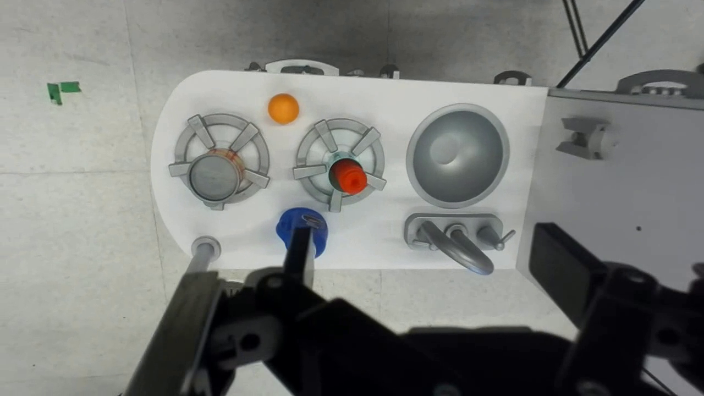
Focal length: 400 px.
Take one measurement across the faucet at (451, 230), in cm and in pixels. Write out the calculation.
Real size ≈ 14.8 cm
Edge pixels: (412, 215), (499, 250)
Apparent size = √((499 − 412)² + (250 − 215)²) = 94 px
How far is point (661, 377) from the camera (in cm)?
40.2
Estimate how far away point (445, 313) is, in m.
1.248
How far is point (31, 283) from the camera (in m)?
1.094
